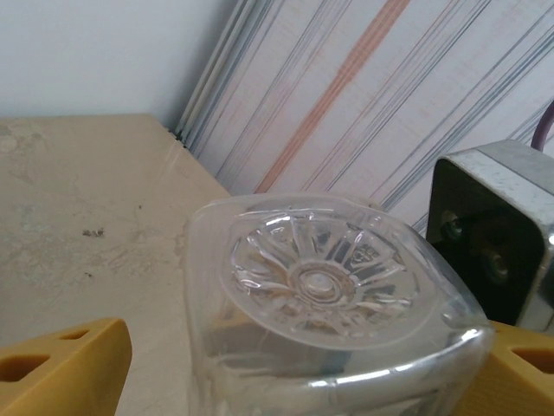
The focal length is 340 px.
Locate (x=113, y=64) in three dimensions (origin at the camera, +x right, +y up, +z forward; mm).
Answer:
(-308, 272, 646)

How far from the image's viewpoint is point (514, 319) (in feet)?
0.295

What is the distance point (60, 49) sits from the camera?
55.3 cm

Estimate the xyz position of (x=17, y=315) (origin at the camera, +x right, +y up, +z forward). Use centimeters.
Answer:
(-28.3, -12.1, 36.9)

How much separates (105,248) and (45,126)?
278 millimetres

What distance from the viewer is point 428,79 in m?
0.580

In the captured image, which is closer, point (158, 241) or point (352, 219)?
point (352, 219)

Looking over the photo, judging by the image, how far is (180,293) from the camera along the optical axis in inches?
19.83

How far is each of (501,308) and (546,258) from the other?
0.026 meters

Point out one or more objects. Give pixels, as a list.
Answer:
- clear bottle (320, 286)

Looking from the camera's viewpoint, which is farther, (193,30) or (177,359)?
(193,30)

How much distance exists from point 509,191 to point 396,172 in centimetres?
58.9

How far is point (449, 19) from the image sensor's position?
544 millimetres

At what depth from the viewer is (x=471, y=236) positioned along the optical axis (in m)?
0.098

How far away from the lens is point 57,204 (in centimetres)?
49.6

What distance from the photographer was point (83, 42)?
0.572 meters

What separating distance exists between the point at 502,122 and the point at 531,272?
0.576 m
